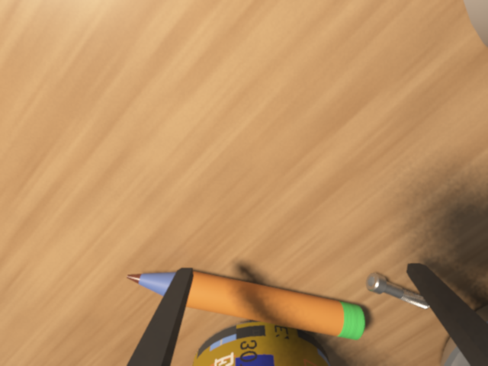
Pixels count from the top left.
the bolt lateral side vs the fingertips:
Right
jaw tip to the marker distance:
3.2 centimeters
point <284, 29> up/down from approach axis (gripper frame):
7.1 centimeters up
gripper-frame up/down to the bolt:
2.5 centimeters down
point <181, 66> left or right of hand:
Left
